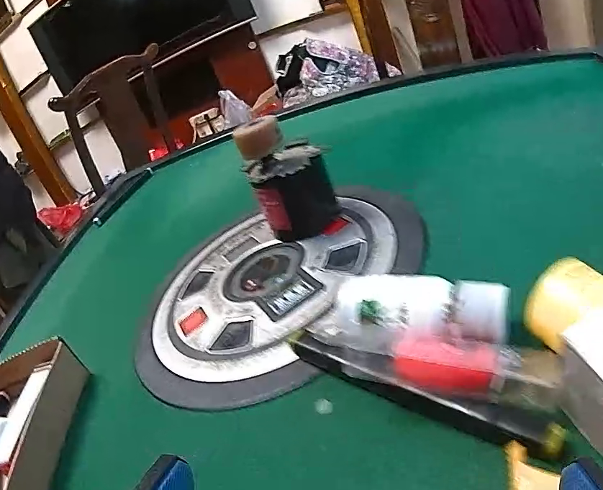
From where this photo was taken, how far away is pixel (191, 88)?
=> about 232.2 cm
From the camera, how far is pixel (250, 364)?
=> about 24.5 cm
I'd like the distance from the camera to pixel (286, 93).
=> about 201.5 cm
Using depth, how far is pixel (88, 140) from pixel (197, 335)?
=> about 280.0 cm
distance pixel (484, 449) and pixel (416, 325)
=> about 6.0 cm
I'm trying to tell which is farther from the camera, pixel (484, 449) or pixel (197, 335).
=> pixel (197, 335)
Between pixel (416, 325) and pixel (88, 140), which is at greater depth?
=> pixel (88, 140)
